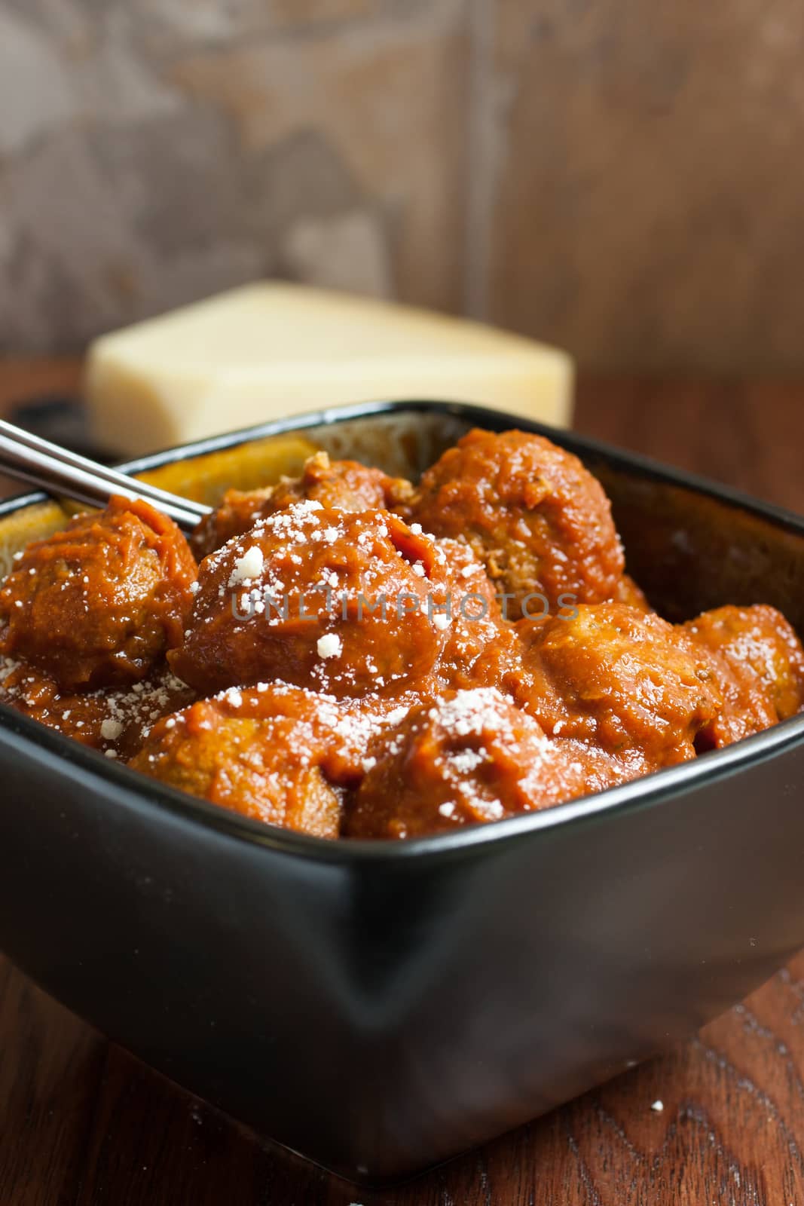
How long do you think the meatball near (x=472, y=769) is? Roughly is fine.
39 mm
What's the depth of the meatball near (x=472, y=769) in this frame? Roughly is fine.
313 mm
In the actual world, the meatball near (x=472, y=769) is how far from the block of parmesan cheese near (x=303, y=365)? Roughly is fine.
302 mm
